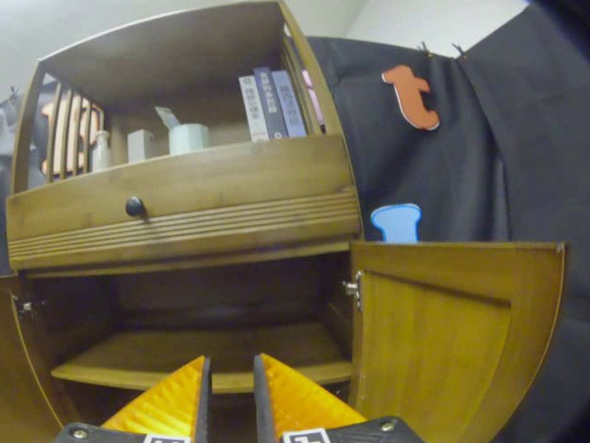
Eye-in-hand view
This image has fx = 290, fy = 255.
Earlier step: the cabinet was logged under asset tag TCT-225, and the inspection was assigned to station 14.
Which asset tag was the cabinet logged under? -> The cabinet was logged under asset tag TCT-225.
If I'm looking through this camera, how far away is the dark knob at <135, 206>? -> 31.7 centimetres
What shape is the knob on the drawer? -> Round
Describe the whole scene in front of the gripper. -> A wooden cabinet stands in front of dark hanging cloth, with books and a few small items in its upper section and a drawer below. The lower doors are open, showing a shelf inside with nothing visible on it. Two orange gripper fingers reach in from the bottom of the view, and an orange letter-shaped decoration hangs on the cloth to the right.
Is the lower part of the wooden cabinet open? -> Yes, its doors are swung open and the inside can be seen.
